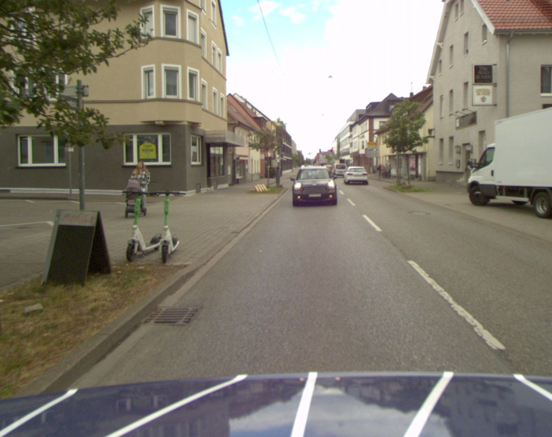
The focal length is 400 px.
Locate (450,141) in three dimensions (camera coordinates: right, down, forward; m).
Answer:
(12.09, -5.28, 26.16)

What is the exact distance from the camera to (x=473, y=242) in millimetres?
8491

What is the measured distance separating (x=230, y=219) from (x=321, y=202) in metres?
3.83

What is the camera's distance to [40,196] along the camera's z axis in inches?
820

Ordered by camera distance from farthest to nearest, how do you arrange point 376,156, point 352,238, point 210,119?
point 376,156 > point 210,119 > point 352,238

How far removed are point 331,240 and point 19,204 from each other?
14808 mm

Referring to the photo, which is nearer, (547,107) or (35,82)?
(35,82)

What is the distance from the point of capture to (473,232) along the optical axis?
9642 millimetres

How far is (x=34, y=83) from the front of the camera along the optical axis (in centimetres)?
319

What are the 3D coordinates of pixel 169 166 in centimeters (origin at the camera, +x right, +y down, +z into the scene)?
(-526, -272, 2079)

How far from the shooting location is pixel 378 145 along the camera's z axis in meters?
54.5

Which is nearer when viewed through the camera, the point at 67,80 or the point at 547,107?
the point at 67,80

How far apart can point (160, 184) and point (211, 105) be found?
686 cm

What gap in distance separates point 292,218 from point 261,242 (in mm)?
3943

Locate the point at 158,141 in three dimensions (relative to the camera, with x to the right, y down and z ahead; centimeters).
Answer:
(-714, -485, 2531)

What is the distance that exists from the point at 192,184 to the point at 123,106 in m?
5.17

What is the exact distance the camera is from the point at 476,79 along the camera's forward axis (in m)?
18.6

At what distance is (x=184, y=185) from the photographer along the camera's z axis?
68.0 ft

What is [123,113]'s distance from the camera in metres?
20.5

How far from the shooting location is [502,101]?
60.2 feet

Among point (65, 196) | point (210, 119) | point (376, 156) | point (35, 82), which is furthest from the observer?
point (376, 156)

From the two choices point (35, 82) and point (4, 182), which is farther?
point (4, 182)

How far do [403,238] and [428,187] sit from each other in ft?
62.0
